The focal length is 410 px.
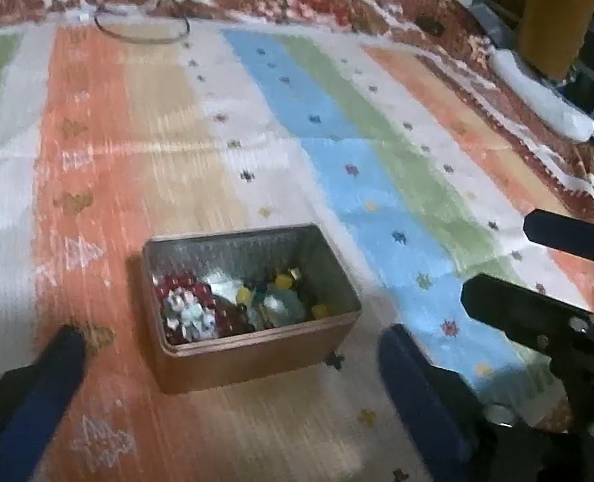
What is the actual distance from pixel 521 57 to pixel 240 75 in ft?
3.115

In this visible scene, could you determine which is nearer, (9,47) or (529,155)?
(9,47)

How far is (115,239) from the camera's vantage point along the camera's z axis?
33.6cm

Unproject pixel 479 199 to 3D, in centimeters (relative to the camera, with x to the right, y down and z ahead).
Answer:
(27.5, -5.8, 57.1)

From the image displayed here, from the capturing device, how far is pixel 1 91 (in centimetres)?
42.6

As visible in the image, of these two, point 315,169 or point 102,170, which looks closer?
point 102,170

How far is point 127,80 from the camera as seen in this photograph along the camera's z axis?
516 millimetres

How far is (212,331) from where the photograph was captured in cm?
30.8

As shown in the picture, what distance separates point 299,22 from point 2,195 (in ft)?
2.582

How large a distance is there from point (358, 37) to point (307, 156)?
1.945 ft

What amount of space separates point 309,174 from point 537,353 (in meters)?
0.340

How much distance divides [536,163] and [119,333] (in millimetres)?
825

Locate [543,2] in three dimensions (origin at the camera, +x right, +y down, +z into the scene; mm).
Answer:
(782, -690, 921)

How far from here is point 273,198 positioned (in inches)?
17.20

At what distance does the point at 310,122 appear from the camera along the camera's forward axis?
0.562 meters

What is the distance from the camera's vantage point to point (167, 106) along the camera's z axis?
0.502 metres

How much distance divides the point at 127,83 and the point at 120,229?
28.0 cm

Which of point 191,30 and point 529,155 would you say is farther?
point 529,155

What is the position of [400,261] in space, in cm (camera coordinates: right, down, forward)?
(11.0, 2.2, 42.6)

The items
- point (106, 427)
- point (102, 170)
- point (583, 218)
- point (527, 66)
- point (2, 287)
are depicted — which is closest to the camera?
point (106, 427)

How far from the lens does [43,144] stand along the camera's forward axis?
0.384 m

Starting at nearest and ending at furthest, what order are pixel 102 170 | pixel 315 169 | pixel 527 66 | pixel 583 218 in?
pixel 102 170 < pixel 315 169 < pixel 583 218 < pixel 527 66

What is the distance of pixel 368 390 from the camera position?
1.020 feet
